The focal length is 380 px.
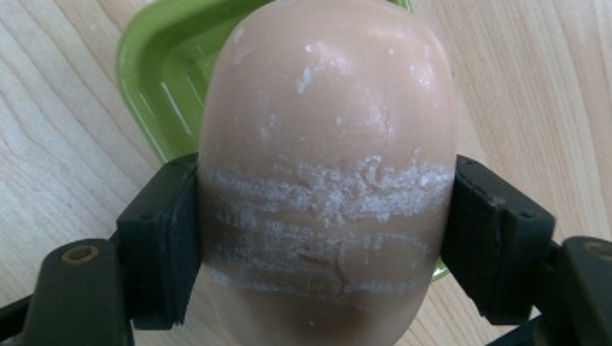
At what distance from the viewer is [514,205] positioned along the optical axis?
7.4cm

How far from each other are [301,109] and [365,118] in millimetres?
12

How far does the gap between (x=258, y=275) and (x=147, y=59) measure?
7.3 cm

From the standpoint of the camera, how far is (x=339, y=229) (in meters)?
0.073

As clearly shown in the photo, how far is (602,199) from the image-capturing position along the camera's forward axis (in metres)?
0.196

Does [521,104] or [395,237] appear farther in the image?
[521,104]

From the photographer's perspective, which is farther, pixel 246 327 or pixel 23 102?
pixel 23 102

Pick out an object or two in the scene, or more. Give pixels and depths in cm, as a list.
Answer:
- green soap dish [165,56]: 12.4 cm

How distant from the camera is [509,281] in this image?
73mm

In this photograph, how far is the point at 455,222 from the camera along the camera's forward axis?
87mm

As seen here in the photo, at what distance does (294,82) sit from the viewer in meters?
0.067

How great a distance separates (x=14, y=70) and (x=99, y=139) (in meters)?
0.037

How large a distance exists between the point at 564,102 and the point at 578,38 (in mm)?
28

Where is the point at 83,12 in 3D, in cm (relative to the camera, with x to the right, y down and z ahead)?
(-8.0, -5.7, 13.1)

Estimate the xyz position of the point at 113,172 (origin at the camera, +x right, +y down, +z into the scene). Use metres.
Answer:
(-0.078, 0.000, 0.149)

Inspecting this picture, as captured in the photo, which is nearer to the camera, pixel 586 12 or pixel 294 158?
pixel 294 158

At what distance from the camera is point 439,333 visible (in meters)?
0.203

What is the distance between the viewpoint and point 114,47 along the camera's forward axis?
5.35 inches
